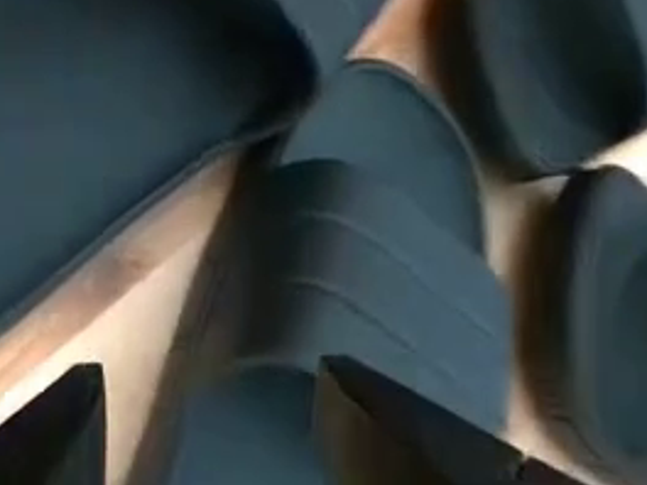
further back: pixel <42, 79> or pixel <148, 268> ... pixel <148, 268>
closer: pixel <199, 339> or pixel <542, 346> ... pixel <199, 339>
depth of pixel <192, 314> ... 0.238 m
distance from camera to pixel <11, 265> ... 0.186 m
pixel <555, 172> distance from lens ... 0.318 m
